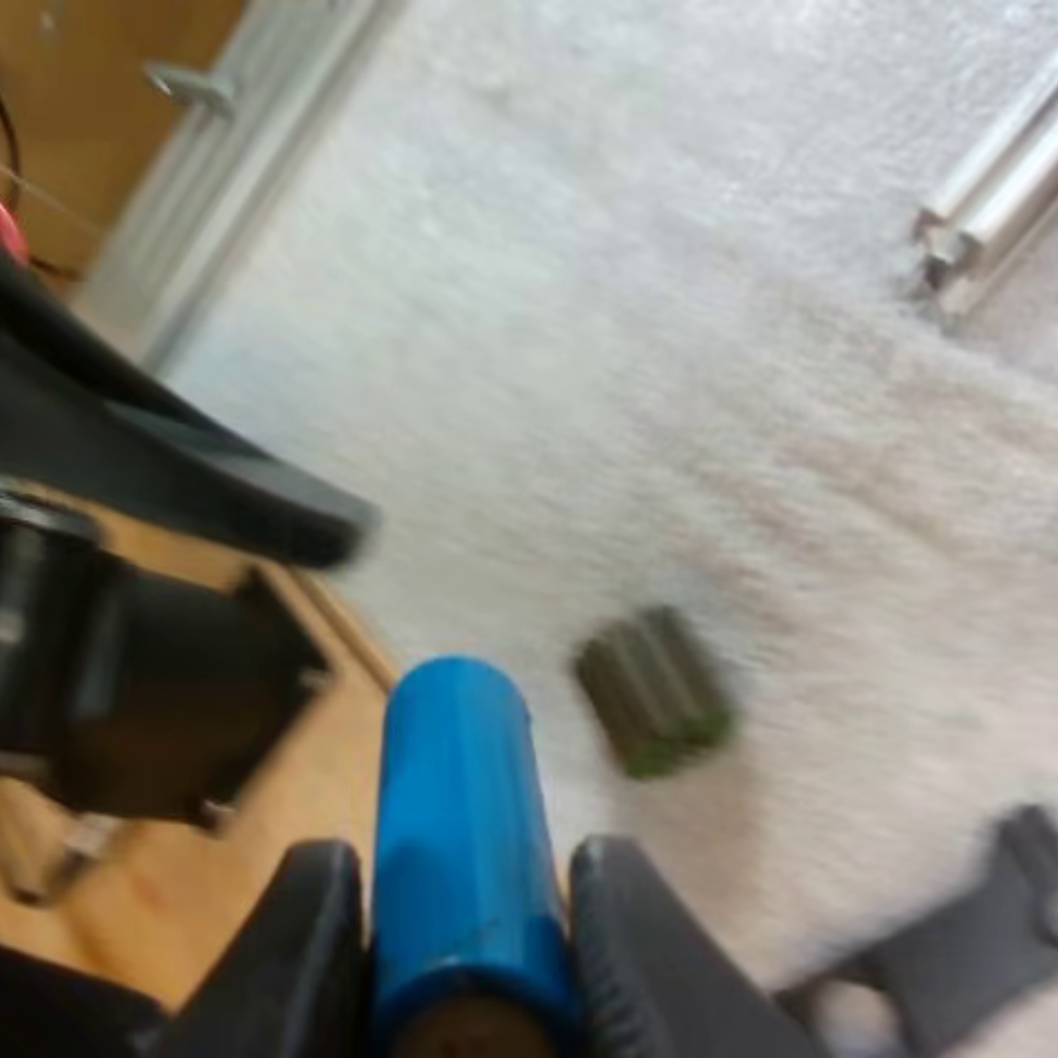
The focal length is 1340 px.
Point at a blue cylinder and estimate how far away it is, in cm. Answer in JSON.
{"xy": [466, 904], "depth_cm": 10.1}
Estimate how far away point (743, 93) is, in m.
0.475
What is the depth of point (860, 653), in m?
0.397
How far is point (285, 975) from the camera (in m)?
0.084
